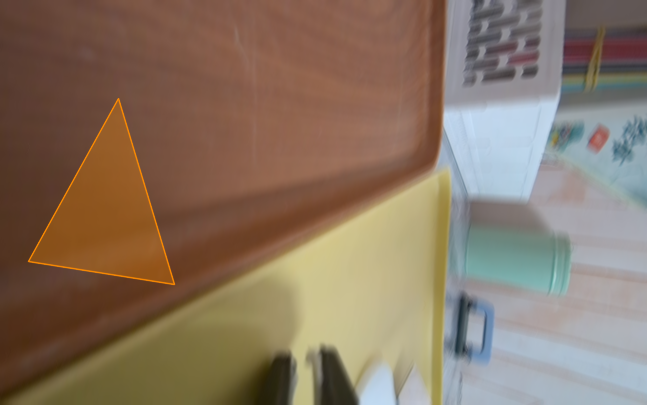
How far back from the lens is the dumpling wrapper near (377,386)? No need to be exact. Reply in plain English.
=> From where the picture was taken, the dumpling wrapper near (377,386) is about 17 cm away.
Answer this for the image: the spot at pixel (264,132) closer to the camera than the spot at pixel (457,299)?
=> yes
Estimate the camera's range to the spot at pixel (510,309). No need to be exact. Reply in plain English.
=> The estimated depth of the spot at pixel (510,309) from the camera is 67 cm.
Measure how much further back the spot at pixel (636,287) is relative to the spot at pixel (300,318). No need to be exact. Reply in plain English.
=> The spot at pixel (636,287) is farther from the camera than the spot at pixel (300,318) by 47 cm.
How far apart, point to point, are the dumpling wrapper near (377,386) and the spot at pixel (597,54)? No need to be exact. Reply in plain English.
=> As the crow flies, the dumpling wrapper near (377,386) to the spot at pixel (597,54) is 27 cm.
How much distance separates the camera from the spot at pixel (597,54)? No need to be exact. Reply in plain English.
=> The estimated depth of the spot at pixel (597,54) from the camera is 23 cm.
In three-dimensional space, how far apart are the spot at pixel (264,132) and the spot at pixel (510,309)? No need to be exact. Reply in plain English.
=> A straight line from the spot at pixel (264,132) to the spot at pixel (510,309) would be 76 cm long.
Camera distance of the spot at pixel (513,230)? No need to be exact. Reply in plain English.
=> Seen from the camera, the spot at pixel (513,230) lies at a depth of 59 cm.
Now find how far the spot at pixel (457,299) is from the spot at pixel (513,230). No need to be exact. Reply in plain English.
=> The Euclidean distance from the spot at pixel (513,230) to the spot at pixel (457,299) measures 18 cm.
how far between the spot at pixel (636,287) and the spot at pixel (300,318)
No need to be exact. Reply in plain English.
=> Straight-line distance, the spot at pixel (636,287) to the spot at pixel (300,318): 75 cm.
